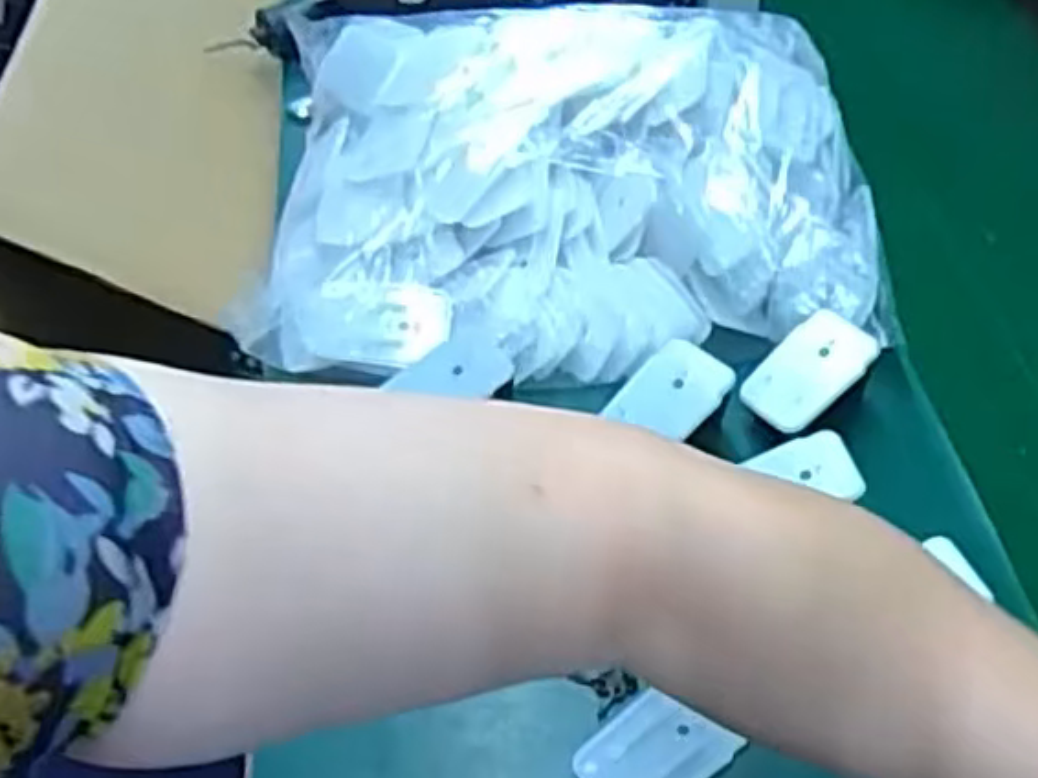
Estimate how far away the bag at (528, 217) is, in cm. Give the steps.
Opposite edges: (245, 307), (889, 307)
Physical size ≈ 36.6 cm
Apparent size = 889 − 245 = 644 px
Focal length ≈ 1140 px
Depth = focal length × physical size / apparent size = 1140 × 36.6 / 644 = 64.8 cm
